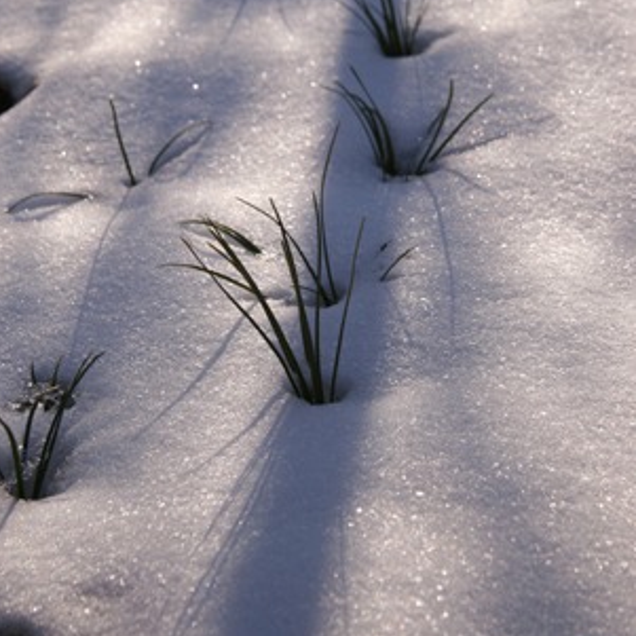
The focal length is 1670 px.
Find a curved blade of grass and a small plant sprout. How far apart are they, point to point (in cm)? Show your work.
Curved blade of grass: at (303, 318), depth ≈ 80.2 cm
Small plant sprout: at (305, 298), depth ≈ 88.7 cm
Difference in the image plane ≈ 0.2 cm
Depth difference = 88.7 - 80.2 = 8.5 cm
Distance = √(difference in the image plane² + depth difference²) = √(0.2² + 8.5²) = 8.5 cm
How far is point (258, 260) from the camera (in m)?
0.91
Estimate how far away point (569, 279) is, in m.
0.86
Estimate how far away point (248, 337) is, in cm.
85.7
